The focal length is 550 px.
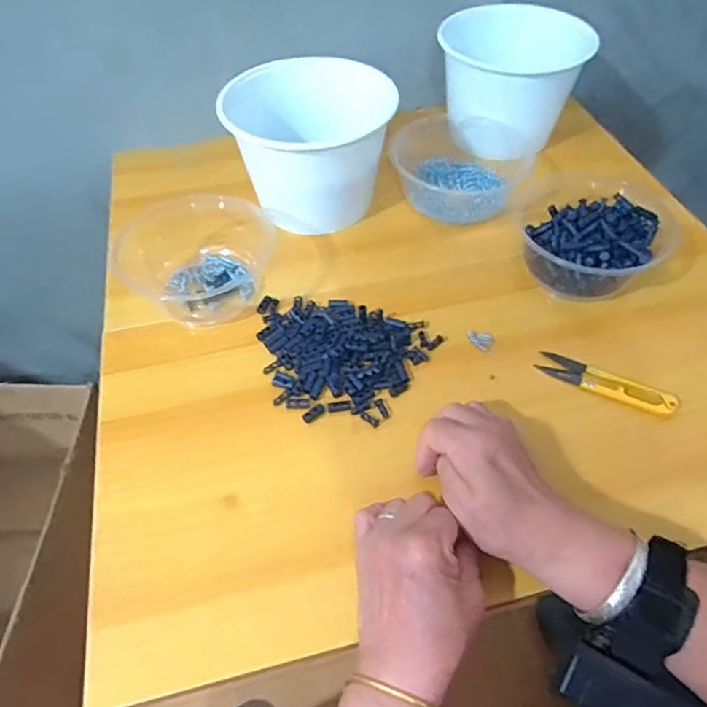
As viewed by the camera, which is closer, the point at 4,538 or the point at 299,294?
the point at 299,294

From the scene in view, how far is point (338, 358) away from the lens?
0.445 m

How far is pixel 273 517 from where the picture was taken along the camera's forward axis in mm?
379

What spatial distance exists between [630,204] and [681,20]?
1.187 feet

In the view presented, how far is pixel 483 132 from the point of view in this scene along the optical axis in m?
0.587

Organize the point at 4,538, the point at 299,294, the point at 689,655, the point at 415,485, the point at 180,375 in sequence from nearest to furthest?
the point at 689,655, the point at 415,485, the point at 180,375, the point at 299,294, the point at 4,538

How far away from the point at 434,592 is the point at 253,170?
40.3cm

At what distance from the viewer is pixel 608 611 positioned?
11.57 inches

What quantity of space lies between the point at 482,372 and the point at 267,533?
0.207 metres

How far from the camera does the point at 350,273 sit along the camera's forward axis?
1.671 feet

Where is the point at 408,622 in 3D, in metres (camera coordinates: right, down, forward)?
(0.029, 0.141, 0.288)

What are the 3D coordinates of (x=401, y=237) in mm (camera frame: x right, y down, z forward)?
(47, -113, 533)

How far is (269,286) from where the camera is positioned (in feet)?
1.660

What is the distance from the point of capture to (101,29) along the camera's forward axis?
572mm

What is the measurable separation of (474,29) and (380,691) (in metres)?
0.578

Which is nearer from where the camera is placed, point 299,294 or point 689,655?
point 689,655

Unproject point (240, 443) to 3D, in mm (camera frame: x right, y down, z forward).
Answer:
(-84, 67, 407)

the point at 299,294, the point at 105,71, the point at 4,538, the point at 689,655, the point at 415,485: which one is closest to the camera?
the point at 689,655

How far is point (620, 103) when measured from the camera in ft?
2.357

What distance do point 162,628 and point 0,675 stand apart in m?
0.363

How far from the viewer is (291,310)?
0.482m

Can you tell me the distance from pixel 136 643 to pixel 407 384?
0.825 feet
